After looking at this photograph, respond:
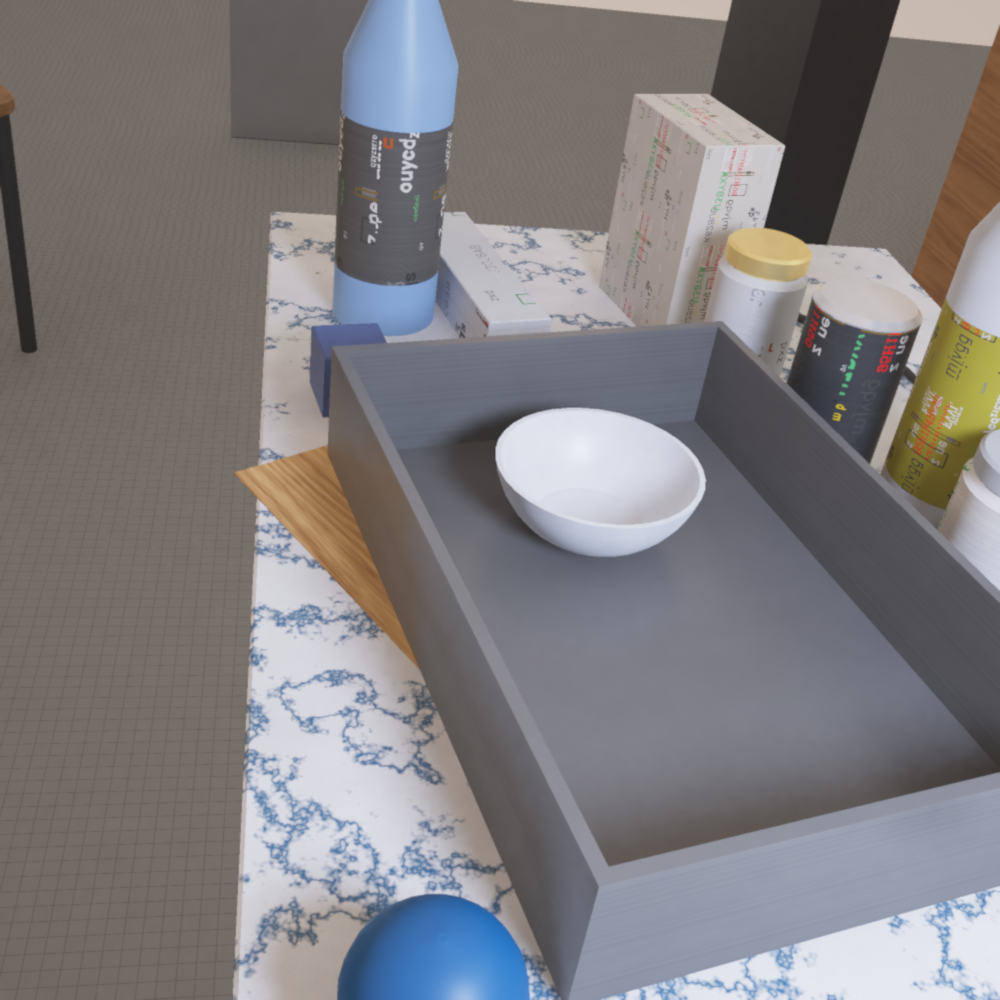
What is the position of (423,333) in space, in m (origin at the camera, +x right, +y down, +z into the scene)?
(-0.056, -0.122, 0.872)

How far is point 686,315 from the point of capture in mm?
881

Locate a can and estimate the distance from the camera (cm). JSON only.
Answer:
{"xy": [854, 356], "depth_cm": 70.3}

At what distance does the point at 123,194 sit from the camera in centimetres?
277.5

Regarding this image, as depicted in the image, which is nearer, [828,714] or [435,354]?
[828,714]

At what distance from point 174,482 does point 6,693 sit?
1.620 ft

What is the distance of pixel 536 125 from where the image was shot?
354.8 cm

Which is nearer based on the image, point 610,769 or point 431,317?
point 610,769

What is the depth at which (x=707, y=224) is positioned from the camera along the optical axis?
840mm

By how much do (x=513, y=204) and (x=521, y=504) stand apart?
98.17 inches

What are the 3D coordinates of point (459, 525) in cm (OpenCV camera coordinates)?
(-2.3, 1.5, 68.1)

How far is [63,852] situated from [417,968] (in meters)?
1.063

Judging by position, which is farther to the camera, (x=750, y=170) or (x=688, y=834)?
(x=750, y=170)

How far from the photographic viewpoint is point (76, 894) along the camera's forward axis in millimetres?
1273

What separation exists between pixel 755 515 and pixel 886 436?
6.50 inches

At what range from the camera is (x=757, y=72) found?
5.717 feet

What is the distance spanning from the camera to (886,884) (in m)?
0.480

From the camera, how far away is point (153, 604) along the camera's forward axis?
165.5 centimetres

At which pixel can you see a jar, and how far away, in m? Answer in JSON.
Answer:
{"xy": [761, 290], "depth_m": 0.778}
